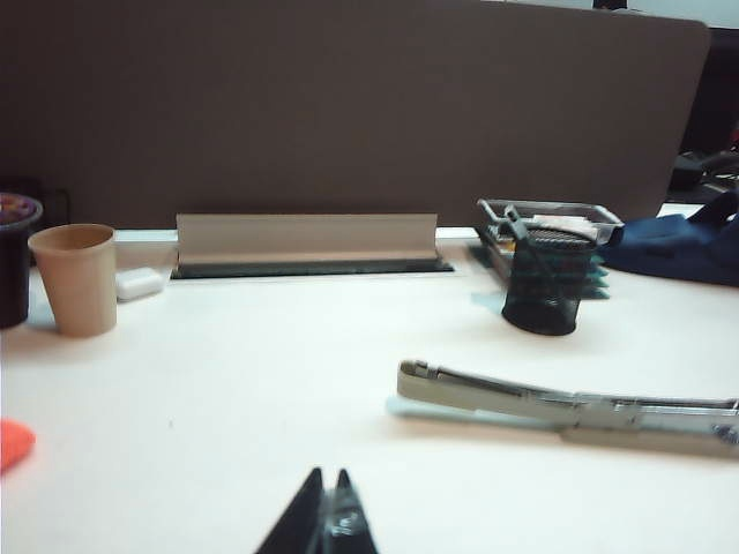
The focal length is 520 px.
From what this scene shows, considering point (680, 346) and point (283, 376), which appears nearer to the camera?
point (283, 376)

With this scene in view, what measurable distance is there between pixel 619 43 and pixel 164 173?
0.669 metres

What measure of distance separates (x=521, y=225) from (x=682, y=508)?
1.005 ft

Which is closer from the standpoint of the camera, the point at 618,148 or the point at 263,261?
the point at 263,261

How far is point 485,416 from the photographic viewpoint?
43.6cm

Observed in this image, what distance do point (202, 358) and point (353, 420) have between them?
0.540 feet

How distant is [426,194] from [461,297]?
0.215m

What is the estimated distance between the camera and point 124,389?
0.441 meters

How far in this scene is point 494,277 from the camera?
28.02 inches

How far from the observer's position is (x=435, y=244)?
0.793 m

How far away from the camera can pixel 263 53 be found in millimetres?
668

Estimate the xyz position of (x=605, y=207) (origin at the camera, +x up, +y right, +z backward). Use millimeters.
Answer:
(119, 378, -880)

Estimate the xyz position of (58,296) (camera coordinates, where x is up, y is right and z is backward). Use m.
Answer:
(-0.016, -0.295, -0.484)

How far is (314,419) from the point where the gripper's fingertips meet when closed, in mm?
337

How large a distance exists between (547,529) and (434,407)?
132mm

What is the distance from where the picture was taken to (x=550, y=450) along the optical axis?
40.4 centimetres

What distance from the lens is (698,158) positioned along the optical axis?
1426 millimetres

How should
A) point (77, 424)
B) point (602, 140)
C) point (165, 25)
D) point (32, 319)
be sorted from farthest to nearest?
point (602, 140) → point (165, 25) → point (32, 319) → point (77, 424)

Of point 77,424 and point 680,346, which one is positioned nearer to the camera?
point 77,424

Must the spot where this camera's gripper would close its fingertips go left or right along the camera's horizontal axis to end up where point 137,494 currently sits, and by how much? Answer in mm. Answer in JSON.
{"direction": "left", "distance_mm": 148}

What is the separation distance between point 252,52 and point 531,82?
39.2 centimetres

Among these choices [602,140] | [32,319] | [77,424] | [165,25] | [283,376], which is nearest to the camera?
[77,424]

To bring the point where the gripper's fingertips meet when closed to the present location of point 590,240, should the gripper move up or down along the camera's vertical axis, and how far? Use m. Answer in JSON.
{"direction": "up", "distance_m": 0.079}

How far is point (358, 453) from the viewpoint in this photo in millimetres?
389

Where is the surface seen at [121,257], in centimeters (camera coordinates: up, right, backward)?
(2.7, -34.1, -69.8)

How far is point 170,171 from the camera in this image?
705 mm

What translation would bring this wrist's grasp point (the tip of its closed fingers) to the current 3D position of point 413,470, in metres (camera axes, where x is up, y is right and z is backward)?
(-0.100, 0.034, -0.281)
